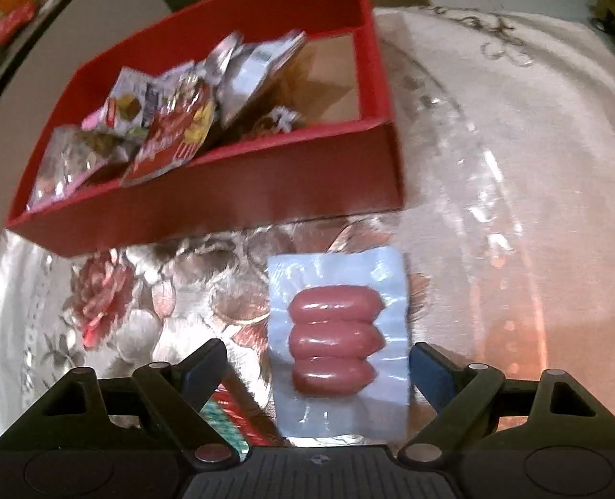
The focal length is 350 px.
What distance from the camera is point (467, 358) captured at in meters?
0.149

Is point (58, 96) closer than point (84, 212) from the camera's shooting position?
No

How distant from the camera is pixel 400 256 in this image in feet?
0.556

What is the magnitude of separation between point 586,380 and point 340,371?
0.409 feet

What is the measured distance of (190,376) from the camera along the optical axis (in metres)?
0.099

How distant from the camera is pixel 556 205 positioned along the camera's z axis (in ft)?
0.520

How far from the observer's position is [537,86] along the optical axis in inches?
7.32

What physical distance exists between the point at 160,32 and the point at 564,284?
0.350 meters

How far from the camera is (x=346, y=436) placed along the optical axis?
152 millimetres

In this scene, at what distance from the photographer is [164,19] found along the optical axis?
0.241 m

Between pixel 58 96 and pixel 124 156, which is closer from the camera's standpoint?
pixel 124 156

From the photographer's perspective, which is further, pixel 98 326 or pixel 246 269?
pixel 98 326

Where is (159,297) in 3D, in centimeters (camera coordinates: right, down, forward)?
(-9.6, 3.0, 21.4)

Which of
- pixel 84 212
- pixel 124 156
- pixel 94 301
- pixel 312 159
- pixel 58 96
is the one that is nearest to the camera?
pixel 312 159

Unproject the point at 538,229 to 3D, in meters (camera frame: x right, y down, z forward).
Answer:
(0.120, -0.012, 0.158)

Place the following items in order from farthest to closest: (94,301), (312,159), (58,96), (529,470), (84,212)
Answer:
(58,96) → (94,301) → (84,212) → (312,159) → (529,470)

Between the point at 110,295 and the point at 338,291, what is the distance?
170 mm

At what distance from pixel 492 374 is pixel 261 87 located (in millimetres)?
178

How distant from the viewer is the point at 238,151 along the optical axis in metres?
0.142

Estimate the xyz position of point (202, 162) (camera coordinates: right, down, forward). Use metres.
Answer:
(-0.046, -0.038, 0.147)

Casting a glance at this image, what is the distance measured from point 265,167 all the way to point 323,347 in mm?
86

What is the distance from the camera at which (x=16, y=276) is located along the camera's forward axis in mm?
293

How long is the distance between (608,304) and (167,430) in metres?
0.196
